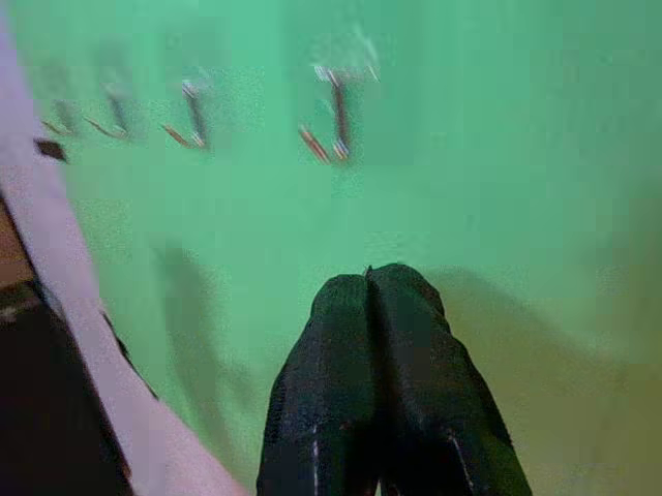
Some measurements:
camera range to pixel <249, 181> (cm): 17
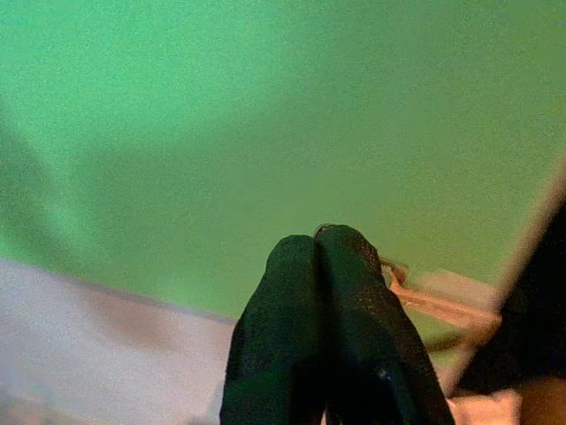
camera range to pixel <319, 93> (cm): 17
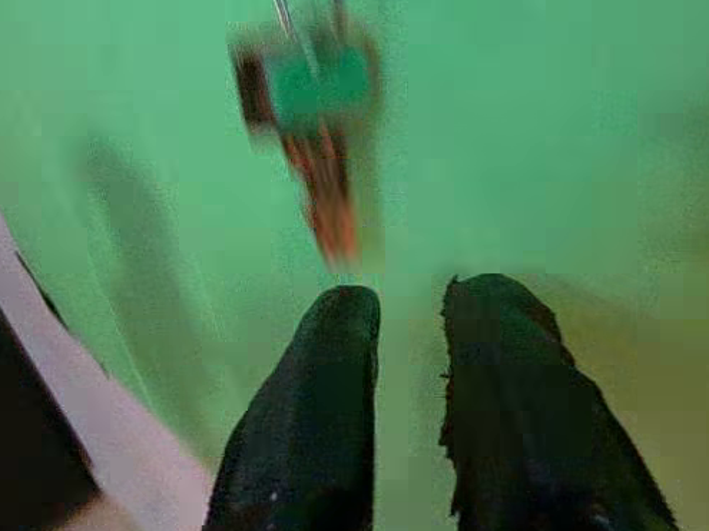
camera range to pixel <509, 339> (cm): 8
